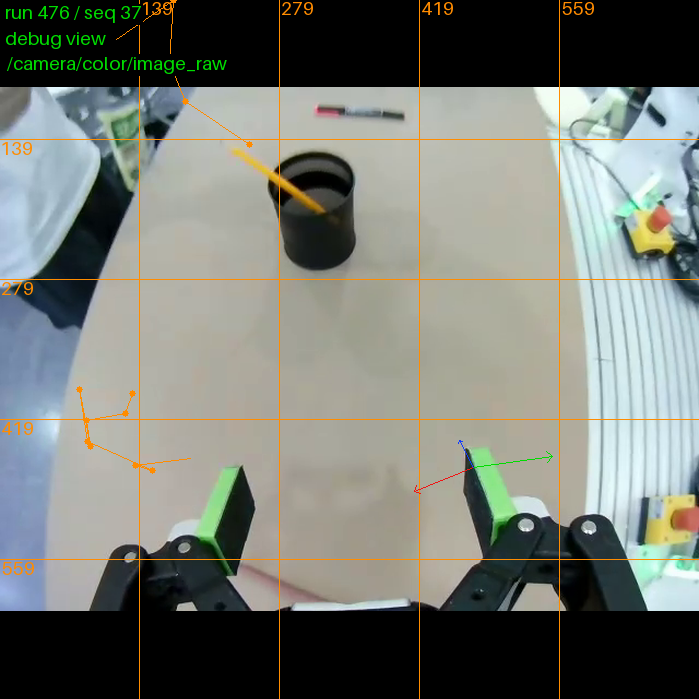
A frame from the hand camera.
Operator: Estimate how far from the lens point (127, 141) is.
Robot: Approx. 1.475 metres.
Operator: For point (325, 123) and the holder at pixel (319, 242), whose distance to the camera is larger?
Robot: Point (325, 123).
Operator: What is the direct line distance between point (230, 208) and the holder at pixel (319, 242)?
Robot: Approx. 0.161 metres.
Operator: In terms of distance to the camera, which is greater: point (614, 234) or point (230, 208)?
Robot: Point (614, 234).
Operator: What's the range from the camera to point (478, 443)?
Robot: Approx. 0.373 metres.
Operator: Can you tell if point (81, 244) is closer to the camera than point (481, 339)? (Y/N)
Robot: N.
